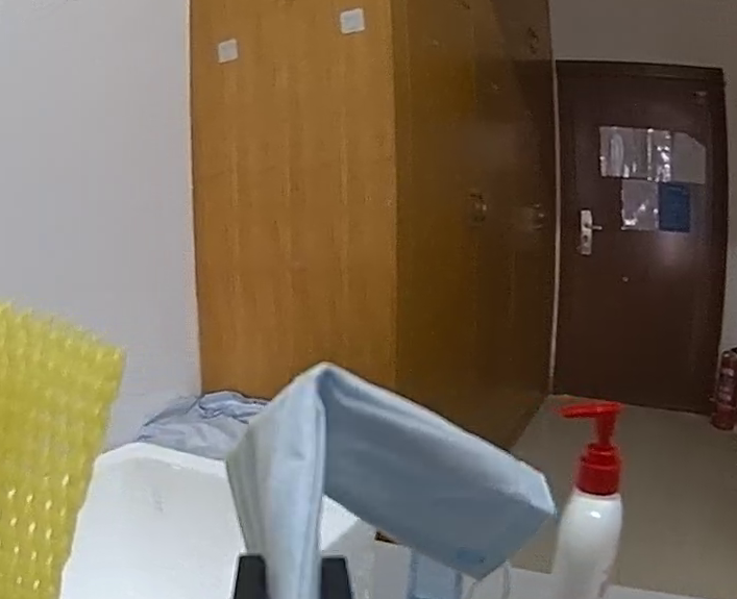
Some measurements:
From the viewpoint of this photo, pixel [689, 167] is 11 ft away.
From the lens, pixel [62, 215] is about 4 ft away.
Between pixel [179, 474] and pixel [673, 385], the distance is 12 ft.
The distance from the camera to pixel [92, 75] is 4 ft.
